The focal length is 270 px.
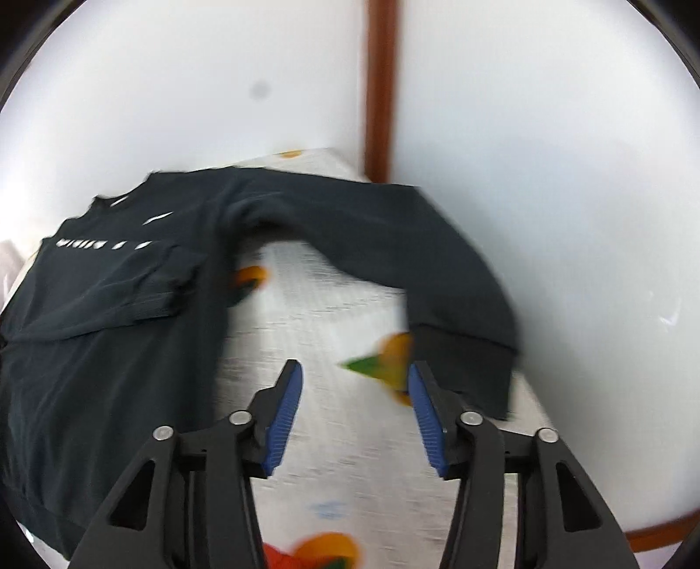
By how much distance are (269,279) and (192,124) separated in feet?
1.375

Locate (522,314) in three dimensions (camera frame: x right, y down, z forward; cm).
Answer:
(22.8, 2.1, 31.3)

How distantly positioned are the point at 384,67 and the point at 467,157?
0.278 m

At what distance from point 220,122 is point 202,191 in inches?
7.97

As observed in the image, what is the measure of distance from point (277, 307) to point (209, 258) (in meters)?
0.082

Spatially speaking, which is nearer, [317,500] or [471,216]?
[317,500]

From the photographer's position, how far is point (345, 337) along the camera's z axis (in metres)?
0.218

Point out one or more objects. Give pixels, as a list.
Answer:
- sweatshirt (110, 328)

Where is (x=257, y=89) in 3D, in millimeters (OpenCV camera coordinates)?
(-187, -407, 382)

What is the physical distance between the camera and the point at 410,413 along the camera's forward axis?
0.177 m

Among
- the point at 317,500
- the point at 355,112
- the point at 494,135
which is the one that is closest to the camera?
the point at 317,500

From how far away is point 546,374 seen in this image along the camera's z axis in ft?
0.923

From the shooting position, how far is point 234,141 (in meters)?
0.444

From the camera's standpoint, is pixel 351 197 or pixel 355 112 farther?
pixel 355 112

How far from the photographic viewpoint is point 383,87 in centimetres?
41.7

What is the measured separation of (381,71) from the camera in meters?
0.390

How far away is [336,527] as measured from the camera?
0.406ft

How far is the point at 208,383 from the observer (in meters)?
0.168
